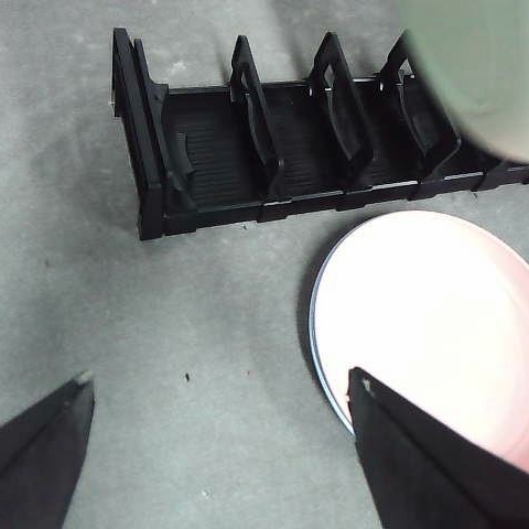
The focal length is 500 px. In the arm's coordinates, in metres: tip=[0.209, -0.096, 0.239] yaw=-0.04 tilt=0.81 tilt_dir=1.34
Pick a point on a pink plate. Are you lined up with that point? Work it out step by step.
Pink plate: pixel (425, 302)
Spot straight below the gripper: (159, 454)
Offset right in the picture ~ 0.202 m
Offset up in the picture ~ 0.112 m
Picture right, in the arm's axes = (cos(yaw), sin(yaw)) = (cos(-0.04), sin(-0.04)) = (0.999, -0.040)
Picture up, in the arm's axes = (-sin(yaw), cos(yaw)) = (0.040, 0.999)
Move = offset right * picture right + offset up * picture up = 0.202 * (0.999, -0.040) + 0.112 * (0.040, 0.999) = (0.206, 0.104) m
New position = tip + move = (0.209, -0.096) + (0.206, 0.104) = (0.415, 0.008) m
Length of the move = sqrt(0.206**2 + 0.104**2) = 0.231 m
Lined up (within 0.02 m)? 0.231 >= 0.02, so no
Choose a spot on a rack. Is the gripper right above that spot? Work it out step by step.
Rack: pixel (249, 149)
Spot straight below the gripper: (159, 454)
Offset right in the picture ~ 0.060 m
Offset up in the picture ~ 0.228 m
Picture right, in the arm's axes = (cos(yaw), sin(yaw)) = (cos(-0.04), sin(-0.04)) = (0.999, -0.040)
Picture up, in the arm's axes = (-sin(yaw), cos(yaw)) = (0.040, 0.999)
Move = offset right * picture right + offset up * picture up = 0.060 * (0.999, -0.040) + 0.228 * (0.040, 0.999) = (0.069, 0.225) m
New position = tip + move = (0.209, -0.096) + (0.069, 0.225) = (0.278, 0.129) m
Length of the move = sqrt(0.069**2 + 0.225**2) = 0.235 m
Lined up (within 0.02 m)? 0.235 >= 0.02, so no
